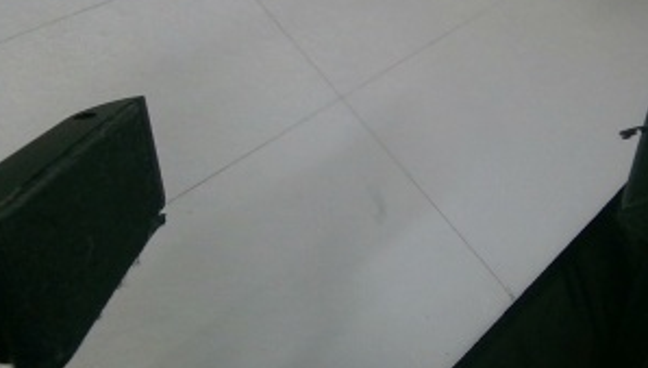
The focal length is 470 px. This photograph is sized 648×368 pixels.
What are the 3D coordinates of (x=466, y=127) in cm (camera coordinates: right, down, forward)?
(6.4, -2.5, 20.8)

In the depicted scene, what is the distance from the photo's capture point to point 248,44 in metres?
0.21

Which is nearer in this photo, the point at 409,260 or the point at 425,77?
the point at 409,260

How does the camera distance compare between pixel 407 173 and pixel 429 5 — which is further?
pixel 429 5

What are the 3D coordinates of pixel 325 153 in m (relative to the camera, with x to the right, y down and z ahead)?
(0.001, -0.012, 0.192)

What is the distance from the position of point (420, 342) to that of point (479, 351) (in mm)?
23

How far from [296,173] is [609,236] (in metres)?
0.14

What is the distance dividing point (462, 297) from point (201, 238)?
9.9cm

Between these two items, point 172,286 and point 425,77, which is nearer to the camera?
point 172,286

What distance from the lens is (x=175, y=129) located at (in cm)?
18.7

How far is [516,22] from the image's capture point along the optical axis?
0.24 meters

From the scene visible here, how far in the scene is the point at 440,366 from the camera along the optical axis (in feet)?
0.55

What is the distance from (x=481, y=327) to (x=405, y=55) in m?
0.12

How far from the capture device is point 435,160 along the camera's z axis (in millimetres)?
199

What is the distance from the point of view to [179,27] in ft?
0.68

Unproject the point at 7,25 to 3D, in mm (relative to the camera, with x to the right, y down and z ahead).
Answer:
(-126, -64, 194)

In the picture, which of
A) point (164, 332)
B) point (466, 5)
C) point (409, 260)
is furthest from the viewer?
point (466, 5)

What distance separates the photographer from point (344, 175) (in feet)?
0.62

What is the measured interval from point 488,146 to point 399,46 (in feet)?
0.21

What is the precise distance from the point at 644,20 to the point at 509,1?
0.09 metres

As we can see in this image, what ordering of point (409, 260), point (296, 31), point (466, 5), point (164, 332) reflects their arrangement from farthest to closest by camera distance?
1. point (466, 5)
2. point (296, 31)
3. point (409, 260)
4. point (164, 332)

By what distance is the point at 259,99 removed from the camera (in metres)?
0.20

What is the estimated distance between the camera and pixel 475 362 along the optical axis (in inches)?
6.68
